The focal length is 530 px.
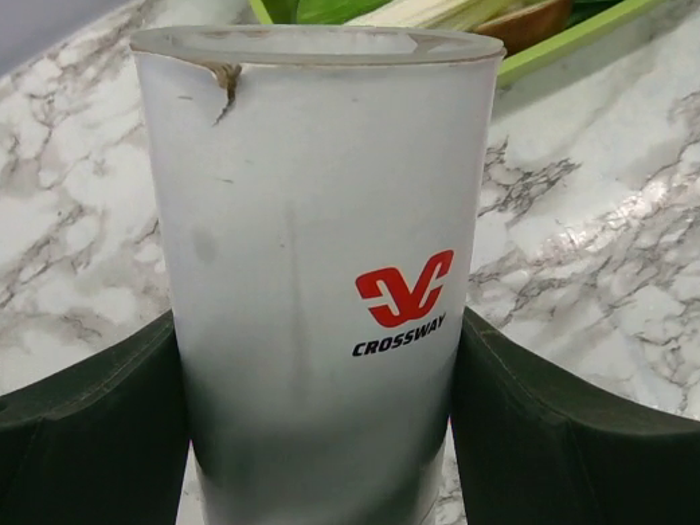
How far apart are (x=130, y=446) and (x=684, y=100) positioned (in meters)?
0.445

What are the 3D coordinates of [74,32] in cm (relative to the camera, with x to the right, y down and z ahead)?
(-26.6, -22.2, 49.5)

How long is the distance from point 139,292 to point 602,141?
39.1cm

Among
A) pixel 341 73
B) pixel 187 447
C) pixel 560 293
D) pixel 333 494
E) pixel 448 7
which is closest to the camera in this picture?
pixel 341 73

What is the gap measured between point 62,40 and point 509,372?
0.558 m

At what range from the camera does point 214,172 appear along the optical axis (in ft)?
0.273

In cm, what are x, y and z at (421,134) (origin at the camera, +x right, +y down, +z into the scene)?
(1.1, -2.0, 8.3)

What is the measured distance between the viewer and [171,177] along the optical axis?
0.090 m

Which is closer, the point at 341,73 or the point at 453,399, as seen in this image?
the point at 341,73

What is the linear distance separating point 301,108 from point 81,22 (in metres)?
0.528

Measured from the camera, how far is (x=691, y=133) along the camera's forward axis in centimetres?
38.7

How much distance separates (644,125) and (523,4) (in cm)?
14.3

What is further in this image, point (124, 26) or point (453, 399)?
point (124, 26)

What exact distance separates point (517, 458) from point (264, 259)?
0.051m

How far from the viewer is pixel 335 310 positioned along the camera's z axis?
0.286ft

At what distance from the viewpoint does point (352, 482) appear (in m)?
0.101

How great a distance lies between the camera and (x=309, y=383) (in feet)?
0.299

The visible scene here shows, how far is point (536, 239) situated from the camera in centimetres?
39.5

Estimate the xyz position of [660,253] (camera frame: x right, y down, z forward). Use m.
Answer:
(0.225, -0.007, 0.379)

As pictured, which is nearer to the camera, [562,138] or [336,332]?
[336,332]

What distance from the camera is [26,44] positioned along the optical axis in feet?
1.604

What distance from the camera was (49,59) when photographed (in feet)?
1.621

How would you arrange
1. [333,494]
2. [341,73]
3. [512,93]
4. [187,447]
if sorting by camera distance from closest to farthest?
1. [341,73]
2. [333,494]
3. [187,447]
4. [512,93]
